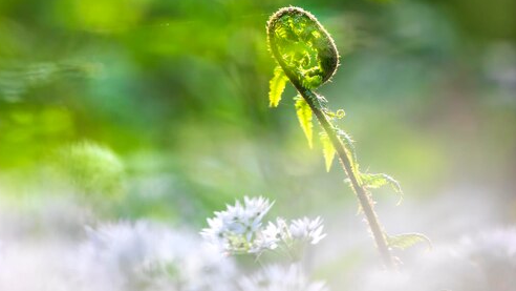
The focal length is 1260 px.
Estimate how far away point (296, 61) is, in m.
0.608
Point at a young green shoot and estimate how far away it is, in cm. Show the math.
Position in the image: (305, 76)
Edge pixels: (278, 11), (393, 267)
Size in pixels = sqrt((393 - 278)^2 + (267 - 11)^2) = 281 px
Real size ≈ 13.4 cm
Depth = focal length * real size / size in pixels = 1260 * 13.4 / 281 = 60.1 cm
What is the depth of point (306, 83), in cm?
59.5
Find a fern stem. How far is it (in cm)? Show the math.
Position in the image: (316, 107)
Edge pixels: (286, 8), (389, 267)
Size in pixels = sqrt((389 - 286)^2 + (267 - 8)^2) = 279 px
Real size ≈ 13.1 cm
Depth = focal length * real size / size in pixels = 1260 * 13.1 / 279 = 59.2 cm
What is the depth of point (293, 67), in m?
0.603
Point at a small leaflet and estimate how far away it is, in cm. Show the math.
Position in the image: (304, 118)
Edge pixels: (299, 96), (312, 147)
Size in pixels = sqrt((312 - 299)^2 + (147 - 96)^2) = 53 px
Real size ≈ 2.6 cm
Depth = focal length * real size / size in pixels = 1260 * 2.6 / 53 = 61.8 cm
